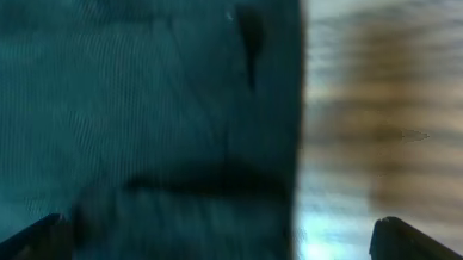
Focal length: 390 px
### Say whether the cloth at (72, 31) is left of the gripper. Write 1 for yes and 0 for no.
1

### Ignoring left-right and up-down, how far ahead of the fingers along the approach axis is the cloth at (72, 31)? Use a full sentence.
Along the gripper's pointing direction, the cloth at (72, 31) lies ahead of the fingertips by 3.9 cm.

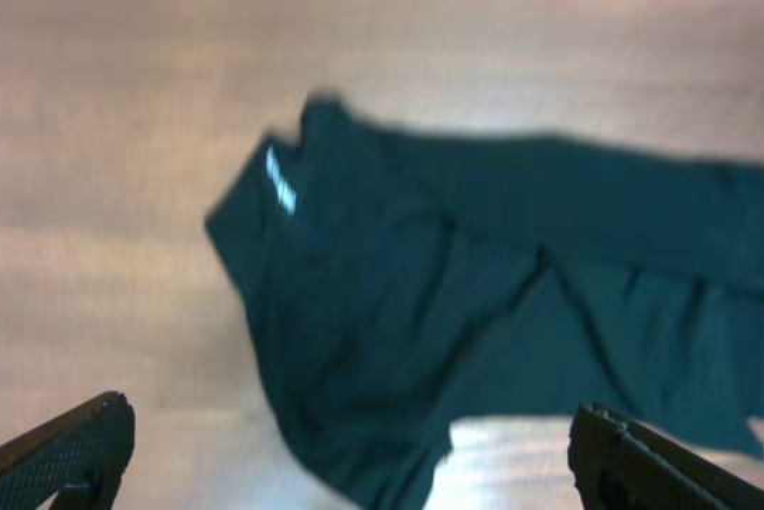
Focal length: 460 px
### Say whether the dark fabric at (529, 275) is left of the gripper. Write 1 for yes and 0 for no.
0

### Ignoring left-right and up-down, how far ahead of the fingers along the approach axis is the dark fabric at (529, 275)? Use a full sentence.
Along the gripper's pointing direction, the dark fabric at (529, 275) lies ahead of the fingertips by 33.6 cm.

